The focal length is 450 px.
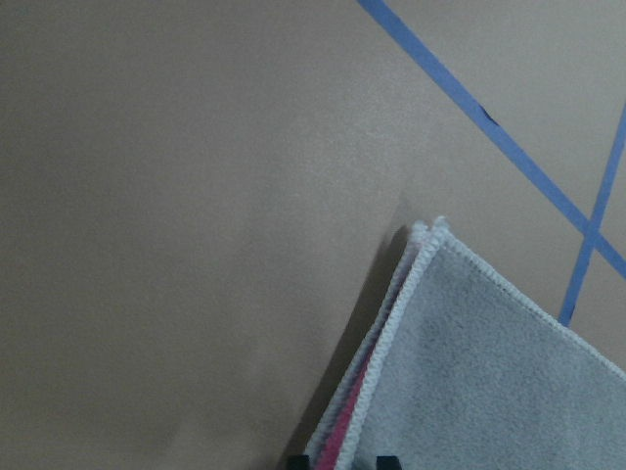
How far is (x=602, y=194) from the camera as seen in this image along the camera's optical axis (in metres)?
0.26

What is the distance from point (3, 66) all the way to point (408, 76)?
0.489ft

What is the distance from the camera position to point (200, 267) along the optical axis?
0.497 feet

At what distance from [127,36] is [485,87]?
163mm

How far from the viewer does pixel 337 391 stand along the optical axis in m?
0.17

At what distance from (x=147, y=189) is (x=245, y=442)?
9.1 centimetres

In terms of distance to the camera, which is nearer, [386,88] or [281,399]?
[281,399]

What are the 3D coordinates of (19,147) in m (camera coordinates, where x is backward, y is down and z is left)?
(-0.129, -0.026, 0.084)

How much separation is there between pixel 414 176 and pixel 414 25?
0.224ft

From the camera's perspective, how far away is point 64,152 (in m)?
0.14

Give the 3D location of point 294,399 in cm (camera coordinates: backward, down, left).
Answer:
(-16.4, 5.9, 0.7)

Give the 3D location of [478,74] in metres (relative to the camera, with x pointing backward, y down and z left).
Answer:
(-0.220, -0.078, -0.080)

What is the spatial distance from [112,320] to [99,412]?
0.03 metres

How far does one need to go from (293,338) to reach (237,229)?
45mm

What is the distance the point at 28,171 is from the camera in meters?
0.13

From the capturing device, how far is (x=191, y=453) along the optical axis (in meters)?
0.15

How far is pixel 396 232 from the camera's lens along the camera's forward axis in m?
0.19

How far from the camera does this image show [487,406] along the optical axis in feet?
0.67

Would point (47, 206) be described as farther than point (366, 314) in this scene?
No

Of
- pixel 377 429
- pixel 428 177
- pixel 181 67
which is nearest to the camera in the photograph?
pixel 181 67

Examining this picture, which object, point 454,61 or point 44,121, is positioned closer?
point 44,121

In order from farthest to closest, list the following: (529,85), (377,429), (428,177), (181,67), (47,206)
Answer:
(529,85)
(428,177)
(377,429)
(181,67)
(47,206)

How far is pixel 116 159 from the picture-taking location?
0.464ft
